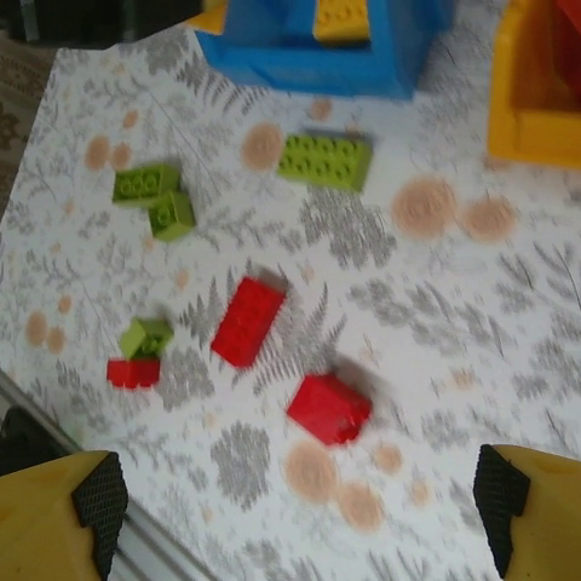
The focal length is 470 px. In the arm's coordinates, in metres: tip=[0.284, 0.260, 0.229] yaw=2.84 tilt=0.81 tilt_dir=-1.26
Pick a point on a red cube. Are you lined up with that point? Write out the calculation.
Red cube: at (329, 408)
Where the gripper would land if lowered vertically: (488, 409)
Gap right in the picture ≈ -0.086 m
Gap up in the picture ≈ 0.001 m
Picture right, in the arm's axes = (cos(yaw), sin(yaw)) = (cos(2.84), sin(2.84)) = (-0.955, 0.297)
Picture up, in the arm's axes = (-sin(yaw), cos(yaw)) = (-0.297, -0.955)
Move = gap right × picture right + gap up × picture up = -0.086 × (-0.955, 0.297) + 0.001 × (-0.297, -0.955) = (0.082, -0.026) m
Goal = tip + move = (0.284, 0.260) + (0.082, -0.026) = (0.366, 0.234) m
Distance to move = √(0.082² + (-0.026)²) = 0.086 m
Lined up (within 0.02 m)? 0.086 ≥ 0.02, so no
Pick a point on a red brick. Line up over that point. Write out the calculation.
Red brick: at (247, 321)
Where the gripper would land if lowered vertically: (488, 409)
Gap right in the picture ≈ -0.157 m
Gap up in the picture ≈ 0.062 m
Picture right, in the arm's axes = (cos(yaw), sin(yaw)) = (cos(2.84), sin(2.84)) = (-0.955, 0.297)
Picture up, in the arm's axes = (-sin(yaw), cos(yaw)) = (-0.297, -0.955)
Move = gap right × picture right + gap up × picture up = -0.157 × (-0.955, 0.297) + 0.062 × (-0.297, -0.955) = (0.132, -0.106) m
Goal = tip + move = (0.284, 0.260) + (0.132, -0.106) = (0.416, 0.154) m
Distance to move = √(0.132² + (-0.106)²) = 0.169 m
Lined up to begin with (within 0.02 m)? 0.169 ≥ 0.02, so no
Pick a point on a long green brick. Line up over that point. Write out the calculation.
Long green brick: at (326, 160)
Where the gripper would land if lowered vertically: (488, 409)
Gap right in the picture ≈ -0.086 m
Gap up in the picture ≈ 0.168 m
Picture right, in the arm's axes = (cos(yaw), sin(yaw)) = (cos(2.84), sin(2.84)) = (-0.955, 0.297)
Picture up, in the arm's axes = (-sin(yaw), cos(yaw)) = (-0.297, -0.955)
Move = gap right × picture right + gap up × picture up = -0.086 × (-0.955, 0.297) + 0.168 × (-0.297, -0.955) = (0.032, -0.186) m
Goal = tip + move = (0.284, 0.260) + (0.032, -0.186) = (0.316, 0.074) m
Distance to move = √(0.032² + (-0.186)²) = 0.189 m
Lined up to begin with (within 0.02 m)? 0.189 ≥ 0.02, so no
